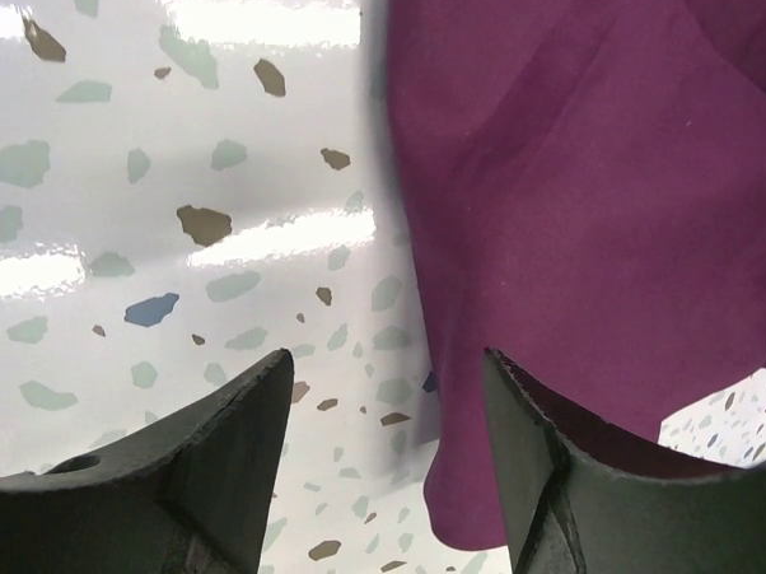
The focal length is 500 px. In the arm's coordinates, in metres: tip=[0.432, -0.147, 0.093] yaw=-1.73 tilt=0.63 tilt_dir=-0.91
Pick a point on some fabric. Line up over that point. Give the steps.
Fabric: at (603, 148)
Going straight down, the gripper lands at: (314, 267)
Error right in the picture ≈ 0.119 m
Error up in the picture ≈ 0.049 m
Picture right, in the arm's axes = (cos(yaw), sin(yaw)) = (cos(-1.73), sin(-1.73)) = (-0.159, -0.987)
Picture up, in the arm's axes = (-sin(yaw), cos(yaw)) = (0.987, -0.159)
Move = error right × picture right + error up × picture up = 0.119 × (-0.159, -0.987) + 0.049 × (0.987, -0.159) = (0.029, -0.125) m
Target = tip + move = (0.432, -0.147) + (0.029, -0.125) = (0.461, -0.272) m
Length of the move = √(0.029² + (-0.125)²) = 0.128 m
Already lined up (within 0.02 m)? 0.128 ≥ 0.02, so no
